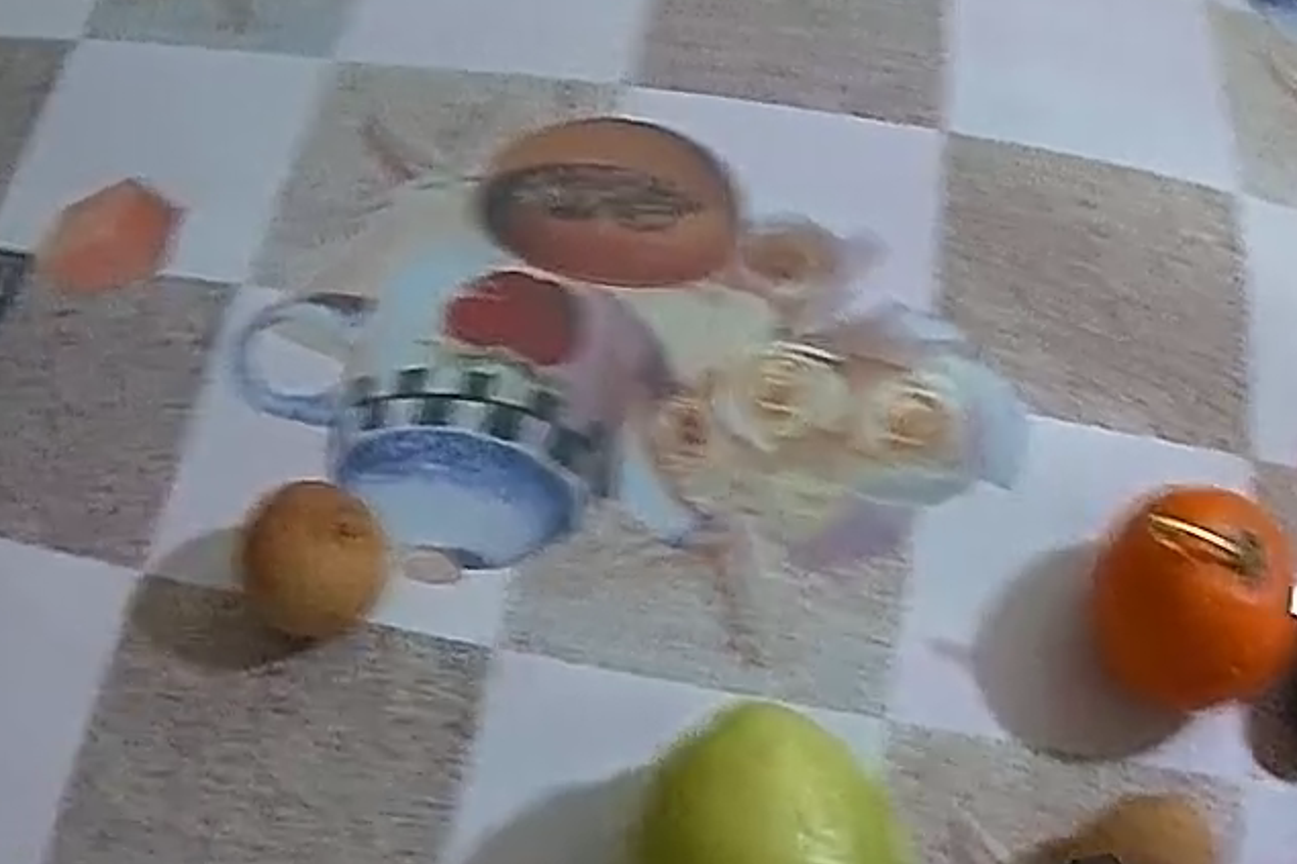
Q1. Measured horizontally, which side edge of the photo is a longer distance from the small brown fruit seen at column 315, row 548: right or left?
A1. right

Q2. Starting at the middle of the photo, does the path to the small brown fruit seen at column 315, row 548 head towards or away from the left border?
A2. towards

